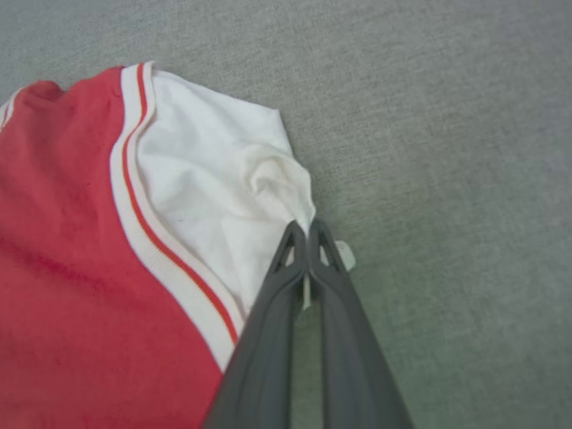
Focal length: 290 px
camera depth of the spot at pixel (x=419, y=215)	112 mm
the spot at pixel (x=419, y=215) / the spot at pixel (x=532, y=28) distance	103 mm
d_depth(the spot at pixel (x=6, y=226), the spot at pixel (x=478, y=196))	25 mm
the spot at pixel (x=220, y=121) observed depth	131 mm
